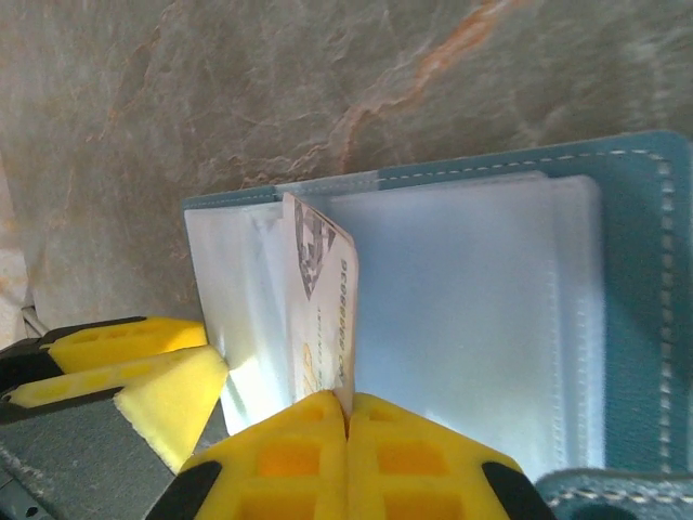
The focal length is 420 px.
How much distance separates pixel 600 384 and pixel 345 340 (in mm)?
47

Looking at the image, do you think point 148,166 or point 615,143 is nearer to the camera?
point 615,143

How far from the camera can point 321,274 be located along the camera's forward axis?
95mm

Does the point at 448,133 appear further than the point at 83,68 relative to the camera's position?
No

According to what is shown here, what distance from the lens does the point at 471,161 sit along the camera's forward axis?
0.090 metres

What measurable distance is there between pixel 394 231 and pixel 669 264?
0.172 ft

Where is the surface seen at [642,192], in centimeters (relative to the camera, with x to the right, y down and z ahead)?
(4.7, -1.0, 6.7)

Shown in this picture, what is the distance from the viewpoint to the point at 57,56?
10.21 inches

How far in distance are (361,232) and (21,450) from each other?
0.115 m

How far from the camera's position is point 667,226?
2.58 inches

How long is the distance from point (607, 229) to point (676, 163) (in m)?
0.014

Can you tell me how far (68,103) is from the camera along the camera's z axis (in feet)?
0.859

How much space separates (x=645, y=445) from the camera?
0.073 meters

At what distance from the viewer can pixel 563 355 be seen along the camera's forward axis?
0.077 metres

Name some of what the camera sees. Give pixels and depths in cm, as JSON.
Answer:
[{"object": "open wallet", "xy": [638, 304], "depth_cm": 6.9}, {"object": "credit card", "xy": [321, 304], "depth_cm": 9.6}]

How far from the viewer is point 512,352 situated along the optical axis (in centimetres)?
8.3

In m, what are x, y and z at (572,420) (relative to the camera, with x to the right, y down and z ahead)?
(0.042, 0.031, 0.080)
